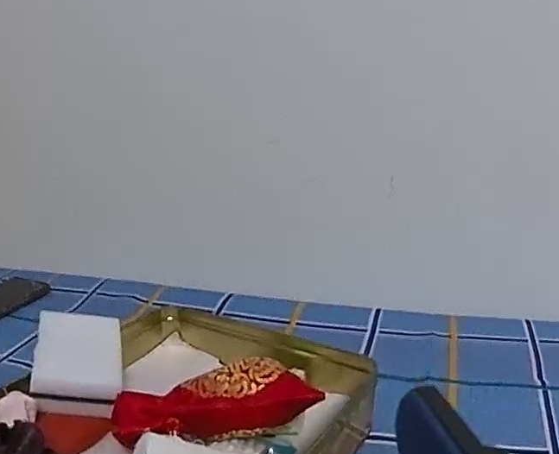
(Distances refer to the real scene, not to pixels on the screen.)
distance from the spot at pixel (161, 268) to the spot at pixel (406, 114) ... 30.5 cm
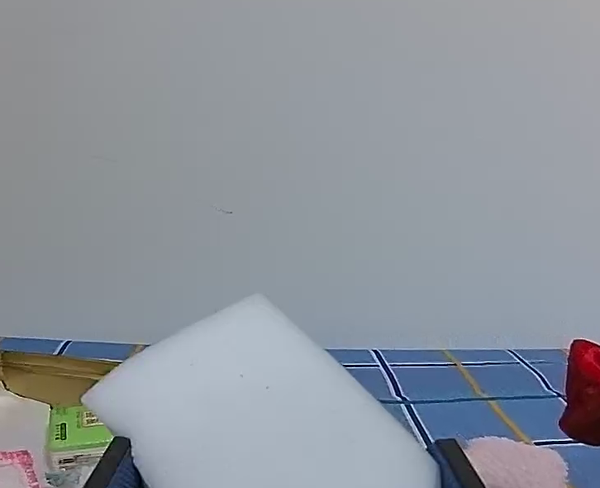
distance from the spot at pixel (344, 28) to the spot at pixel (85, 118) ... 26.1 cm
